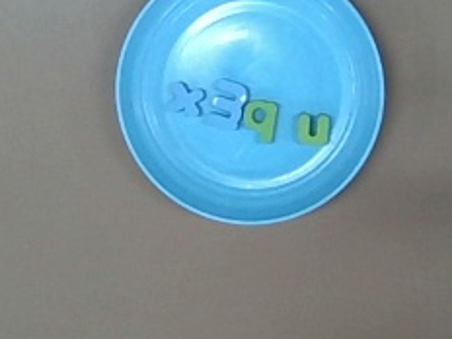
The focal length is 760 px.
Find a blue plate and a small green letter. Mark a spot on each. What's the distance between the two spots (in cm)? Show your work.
Blue plate: pixel (250, 67), depth ≈ 57.9 cm
Small green letter: pixel (258, 112), depth ≈ 57.9 cm
Offset in the image plane ≈ 3.5 cm
Depth offset = 57.9 − 57.9 = 0.0 cm
Distance = √(offset in the image plane² + depth offset²) = √(3.5² + 0.0²) = 3.5 cm
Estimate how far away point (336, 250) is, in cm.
59.8
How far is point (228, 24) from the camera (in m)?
0.58
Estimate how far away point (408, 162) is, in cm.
58.4
